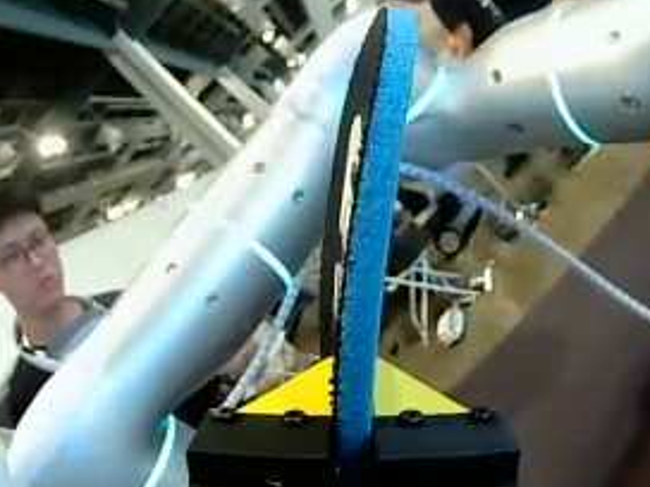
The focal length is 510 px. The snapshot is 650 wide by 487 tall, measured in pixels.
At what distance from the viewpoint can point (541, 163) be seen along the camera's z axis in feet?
11.14

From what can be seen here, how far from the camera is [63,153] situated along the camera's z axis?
6.07m

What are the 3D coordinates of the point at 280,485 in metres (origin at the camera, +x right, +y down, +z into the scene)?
(-0.008, 0.043, 0.081)

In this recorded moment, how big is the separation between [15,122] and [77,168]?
1.26m

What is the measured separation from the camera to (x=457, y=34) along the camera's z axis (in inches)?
106.09

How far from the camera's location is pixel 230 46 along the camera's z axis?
7253mm

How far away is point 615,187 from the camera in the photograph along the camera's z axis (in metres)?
2.34

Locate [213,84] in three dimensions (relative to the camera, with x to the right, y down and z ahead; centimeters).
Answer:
(-174.1, -241.0, 736.6)

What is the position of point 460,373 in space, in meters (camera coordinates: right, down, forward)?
(0.669, 0.672, 2.432)

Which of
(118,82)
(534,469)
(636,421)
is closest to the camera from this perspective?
(636,421)

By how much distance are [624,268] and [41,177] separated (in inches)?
266.54

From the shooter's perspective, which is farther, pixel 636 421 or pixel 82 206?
pixel 82 206

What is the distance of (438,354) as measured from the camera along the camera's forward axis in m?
2.76

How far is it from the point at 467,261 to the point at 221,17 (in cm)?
577.3

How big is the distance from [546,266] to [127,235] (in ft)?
14.31

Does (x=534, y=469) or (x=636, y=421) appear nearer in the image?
(x=636, y=421)

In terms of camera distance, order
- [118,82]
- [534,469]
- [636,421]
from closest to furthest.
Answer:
[636,421] → [534,469] → [118,82]

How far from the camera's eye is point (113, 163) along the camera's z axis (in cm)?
683.7

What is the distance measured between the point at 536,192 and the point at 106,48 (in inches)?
212.78

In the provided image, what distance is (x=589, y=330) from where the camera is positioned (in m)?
0.75

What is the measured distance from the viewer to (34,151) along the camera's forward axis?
5.64m

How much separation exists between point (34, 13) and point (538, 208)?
17.064 ft
